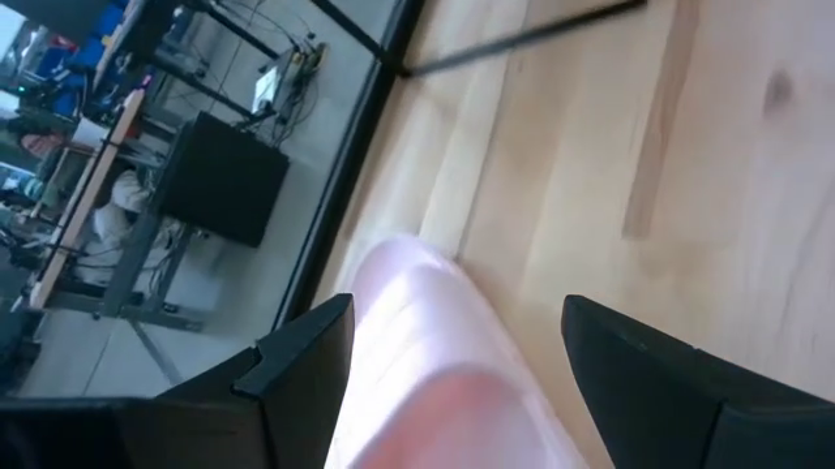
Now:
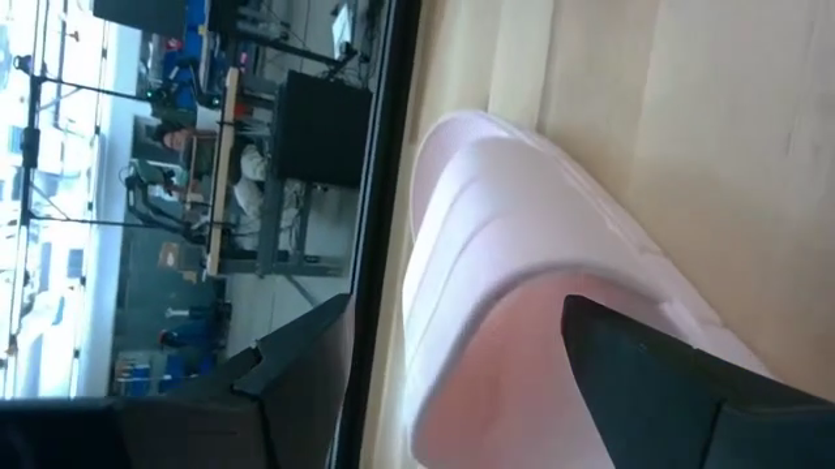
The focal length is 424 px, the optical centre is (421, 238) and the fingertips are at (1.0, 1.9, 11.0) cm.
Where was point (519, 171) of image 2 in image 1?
[448, 296]
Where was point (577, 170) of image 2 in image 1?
[482, 299]
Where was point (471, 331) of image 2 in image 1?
[406, 406]
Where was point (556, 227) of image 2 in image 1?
[470, 338]
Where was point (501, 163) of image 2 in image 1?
[436, 288]
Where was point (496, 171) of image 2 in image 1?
[431, 294]
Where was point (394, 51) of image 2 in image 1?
[349, 158]
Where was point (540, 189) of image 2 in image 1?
[461, 312]
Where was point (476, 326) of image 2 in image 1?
[411, 402]
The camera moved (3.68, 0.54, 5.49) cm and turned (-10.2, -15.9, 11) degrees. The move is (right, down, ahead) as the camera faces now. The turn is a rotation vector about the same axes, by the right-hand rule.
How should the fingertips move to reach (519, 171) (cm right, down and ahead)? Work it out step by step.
Match in image 1: (448, 296)
Lens distortion: small
Without the rotation = (448, 296) rotated by (10.2, 15.9, -11) degrees = (574, 203)
Disparity in x = 574 − 519 = 55 px
Pixels from centre = 574 − 421 = 153 px
Depth = (focal length × move right − pixels from centre × move ahead) / disparity = (424 × 3.68 − 153 × 5.49) / 55 = (1560.32 − 839.97) / 55 = 720.35 / 55 = 13.1 cm
Right of the camera = (x − centre x) × depth / focal length = (519 − 421) × 13.1 / 424 = 3.0 cm
Down from the camera = (y − centre y) × depth / focal length = (171 − 238) × 13.1 / 424 = -2.1 cm
Offset = (right, down, depth) − fingertips = (3.0, -2.1, 13.1) − (1.0, 1.9, 11.0) = (2.0, -4.0, 2.1) cm
Would the fingertips close on that exact spot? no
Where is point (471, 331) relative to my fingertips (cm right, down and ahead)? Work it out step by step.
Match in image 1: (406, 406)
Lens distortion: small
Without the rotation = (406, 406) rotated by (10.2, 15.9, -11) degrees = (548, 317)
Disparity in x = 548 − 471 = 77 px
Pixels from centre = 548 − 421 = 127 px
Depth = (focal length × move right − pixels from centre × move ahead) / disparity = (424 × 3.68 − 127 × 5.49) / 77 = (1560.32 − 697.23) / 77 = 863.09 / 77 = 11.2 cm
Right of the camera = (x − centre x) × depth / focal length = (471 − 421) × 11.2 / 424 = 1.3 cm
Down from the camera = (y − centre y) × depth / focal length = (331 − 238) × 11.2 / 424 = 2.5 cm
Offset = (right, down, depth) − fingertips = (1.3, 2.5, 11.2) − (1.0, 1.9, 11.0) = (0.3, 0.6, 0.2) cm
Would the fingertips close on that exact spot? yes
